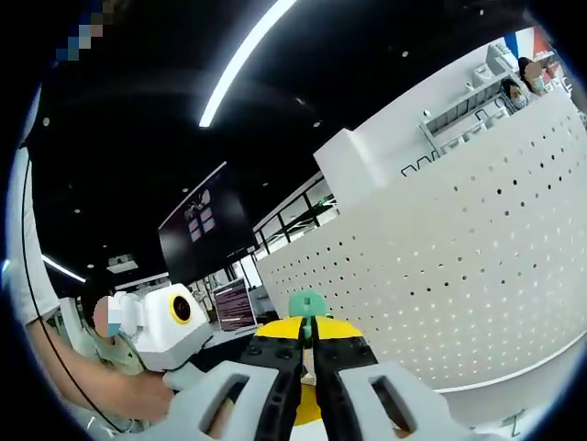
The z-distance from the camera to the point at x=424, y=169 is 187 mm.
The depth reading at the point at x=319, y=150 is 3024 mm.
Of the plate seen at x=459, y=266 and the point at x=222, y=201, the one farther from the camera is the point at x=222, y=201.
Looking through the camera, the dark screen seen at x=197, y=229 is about 704 mm away.
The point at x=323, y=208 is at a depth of 4054 mm.
